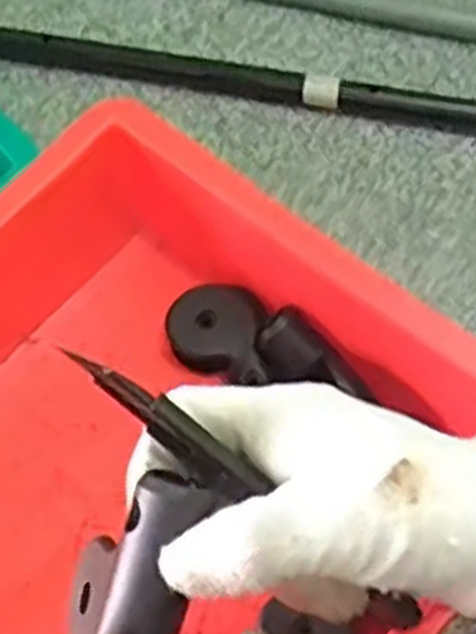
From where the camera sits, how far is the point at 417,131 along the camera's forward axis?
0.53 m

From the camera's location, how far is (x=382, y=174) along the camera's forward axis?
1.726 ft

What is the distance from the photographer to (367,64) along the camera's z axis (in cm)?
55.8

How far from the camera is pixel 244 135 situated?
0.55m

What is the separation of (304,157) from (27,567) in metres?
0.26

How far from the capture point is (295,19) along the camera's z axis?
58.0cm

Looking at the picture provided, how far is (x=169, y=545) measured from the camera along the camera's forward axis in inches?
10.54

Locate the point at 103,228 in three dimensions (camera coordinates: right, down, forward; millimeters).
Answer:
(-66, -43, 487)

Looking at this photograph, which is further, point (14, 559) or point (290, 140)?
point (290, 140)

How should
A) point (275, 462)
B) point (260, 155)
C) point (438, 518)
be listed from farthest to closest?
point (260, 155) > point (275, 462) > point (438, 518)

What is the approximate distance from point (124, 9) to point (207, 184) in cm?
21.2

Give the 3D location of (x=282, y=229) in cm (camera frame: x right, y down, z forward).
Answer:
(2.0, -3.7, 41.9)

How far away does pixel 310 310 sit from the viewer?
439mm

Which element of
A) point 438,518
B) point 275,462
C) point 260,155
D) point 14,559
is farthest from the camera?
point 260,155

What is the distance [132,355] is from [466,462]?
0.803 ft

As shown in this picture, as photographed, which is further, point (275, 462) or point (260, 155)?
point (260, 155)

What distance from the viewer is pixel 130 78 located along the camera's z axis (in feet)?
1.88

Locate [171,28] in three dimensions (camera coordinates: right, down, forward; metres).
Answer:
(-0.038, -0.169, 0.586)

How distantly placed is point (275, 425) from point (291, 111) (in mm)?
293

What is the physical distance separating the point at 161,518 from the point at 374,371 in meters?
0.19

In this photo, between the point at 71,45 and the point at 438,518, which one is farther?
the point at 71,45

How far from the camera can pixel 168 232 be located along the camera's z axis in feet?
1.62

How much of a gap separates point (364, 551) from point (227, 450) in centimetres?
5.8
